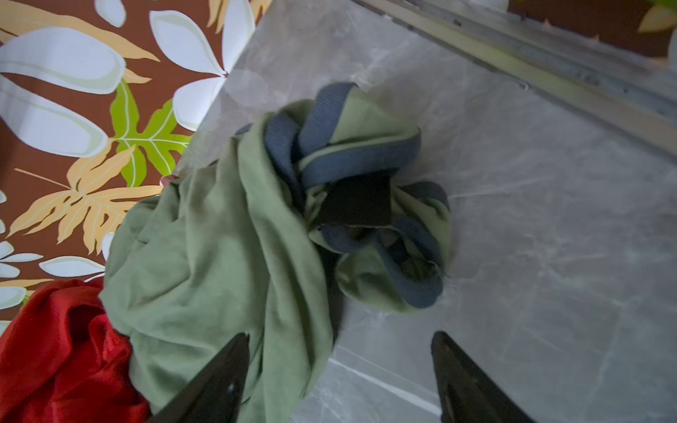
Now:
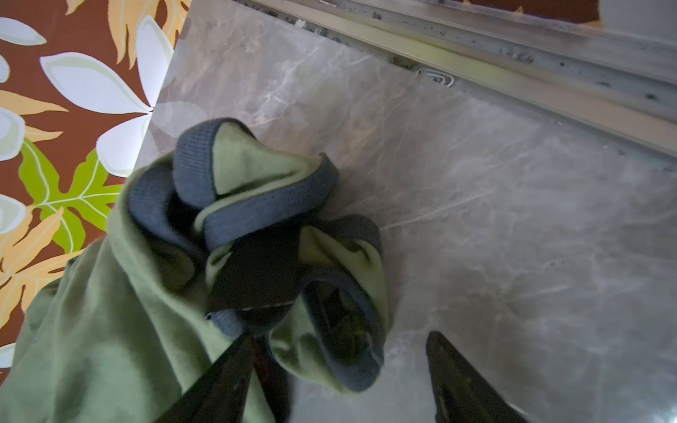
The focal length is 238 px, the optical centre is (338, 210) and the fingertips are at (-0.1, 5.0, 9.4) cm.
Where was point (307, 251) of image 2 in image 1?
[392, 199]
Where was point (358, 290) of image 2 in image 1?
[428, 236]
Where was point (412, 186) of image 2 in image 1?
[481, 166]
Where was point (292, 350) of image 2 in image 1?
[352, 282]
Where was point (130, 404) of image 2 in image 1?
[236, 287]
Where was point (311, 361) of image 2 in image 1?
[372, 289]
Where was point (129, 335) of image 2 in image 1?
[244, 235]
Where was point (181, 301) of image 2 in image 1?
[293, 216]
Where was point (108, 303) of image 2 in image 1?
[231, 209]
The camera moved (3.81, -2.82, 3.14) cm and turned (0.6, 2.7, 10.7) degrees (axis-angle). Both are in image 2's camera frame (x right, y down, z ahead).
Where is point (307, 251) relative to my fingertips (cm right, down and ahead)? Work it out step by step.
In image 1: (392, 199)
Lens distortion: small
Corrected for the turn = (392, 199) rotated by (-0.6, -2.7, -10.7) degrees = (378, 193)
Disparity in x = 378 - 307 = 71 px
Pixels from centre = 378 - 338 = 40 px
Depth = (focal length * move right - pixels from centre * move ahead) / disparity = (238 * 3.81 - 40 * 3.14) / 71 = (906.78 - 125.6) / 71 = 781.18 / 71 = 11.0 cm
Right of the camera = (x - centre x) * depth / focal length = (307 - 338) * 11.0 / 238 = -1.4 cm
Down from the camera = (y - centre y) * depth / focal length = (251 - 210) * 11.0 / 238 = 1.9 cm
From the fingertips = (right, down, depth) - fingertips = (-1.4, 1.9, 11.0) - (-0.1, 5.0, 9.4) = (-1.3, -3.1, 1.6) cm
Is that point where the fingertips would close? no
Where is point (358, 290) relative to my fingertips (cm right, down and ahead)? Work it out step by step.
In image 1: (428, 236)
Lens distortion: small
Corrected for the turn = (428, 236) rotated by (-0.6, -2.7, -10.7) degrees = (419, 222)
Disparity in y = 222 - 290 = -68 px
Pixels from centre = 222 - 210 = 12 px
Depth = (focal length * move down - pixels from centre * move ahead) / disparity = (238 * (-2.82) - 12 * 3.14) / (-68) = (-671.16 - 37.68) / (-68) = -708.84 / (-68) = 10.4 cm
Right of the camera ~ 0.9 cm
Down from the camera ~ 3.3 cm
From the fingertips = (right, down, depth) - fingertips = (0.9, 3.3, 10.4) - (-0.1, 5.0, 9.4) = (1.0, -1.7, 1.0) cm
Is that point where the fingertips would close? no
